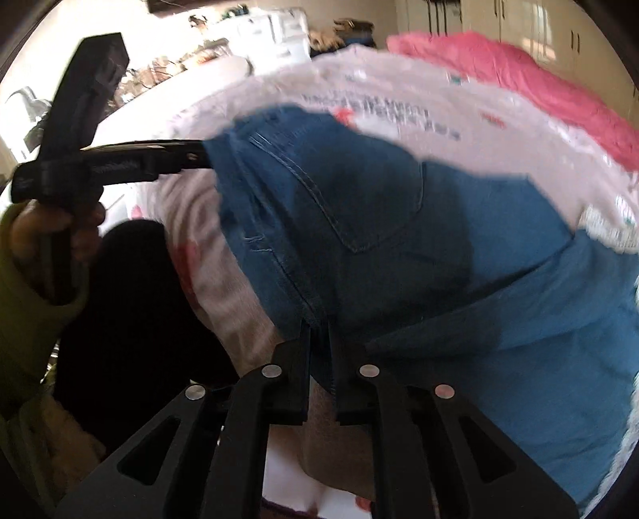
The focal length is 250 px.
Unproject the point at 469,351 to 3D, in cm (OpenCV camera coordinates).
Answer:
(8.2, 4.7, 10.7)

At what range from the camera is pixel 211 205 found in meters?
0.212

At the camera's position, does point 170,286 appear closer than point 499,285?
No

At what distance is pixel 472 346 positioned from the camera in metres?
0.106

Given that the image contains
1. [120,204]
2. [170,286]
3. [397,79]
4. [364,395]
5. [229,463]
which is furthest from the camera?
[120,204]

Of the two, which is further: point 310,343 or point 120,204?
point 120,204

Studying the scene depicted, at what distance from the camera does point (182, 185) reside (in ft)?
0.797

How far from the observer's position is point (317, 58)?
0.588 m

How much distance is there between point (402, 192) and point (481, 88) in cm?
53.7

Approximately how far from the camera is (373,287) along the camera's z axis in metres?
0.128

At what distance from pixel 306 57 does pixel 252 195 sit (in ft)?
5.397

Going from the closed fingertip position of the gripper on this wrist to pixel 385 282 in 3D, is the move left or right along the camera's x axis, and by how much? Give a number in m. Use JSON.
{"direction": "right", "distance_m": 0.036}

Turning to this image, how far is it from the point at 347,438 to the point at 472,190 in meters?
0.178

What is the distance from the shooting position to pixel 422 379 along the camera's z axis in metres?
0.107

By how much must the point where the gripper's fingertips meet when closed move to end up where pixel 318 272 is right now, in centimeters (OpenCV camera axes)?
(0.0, -3.2, 0.0)

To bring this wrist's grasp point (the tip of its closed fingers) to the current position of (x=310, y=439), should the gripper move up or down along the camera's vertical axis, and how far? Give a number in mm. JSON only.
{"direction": "down", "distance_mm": 61}

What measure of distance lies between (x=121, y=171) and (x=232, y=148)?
0.253 feet

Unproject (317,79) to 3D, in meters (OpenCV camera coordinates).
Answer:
(0.001, -0.386, 0.410)

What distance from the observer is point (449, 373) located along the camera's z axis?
10.6 centimetres

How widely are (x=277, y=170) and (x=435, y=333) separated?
0.128m

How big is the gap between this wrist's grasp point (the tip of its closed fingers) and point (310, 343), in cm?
3.1

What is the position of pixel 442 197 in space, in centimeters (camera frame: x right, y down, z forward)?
(8.4, -4.4, 14.4)

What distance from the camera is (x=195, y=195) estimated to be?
0.734 feet

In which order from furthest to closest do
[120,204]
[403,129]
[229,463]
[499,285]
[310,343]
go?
[120,204] → [403,129] → [499,285] → [310,343] → [229,463]

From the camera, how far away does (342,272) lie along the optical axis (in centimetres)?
13.2

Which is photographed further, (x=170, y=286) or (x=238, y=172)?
(x=170, y=286)

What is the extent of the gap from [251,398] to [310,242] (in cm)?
8.9
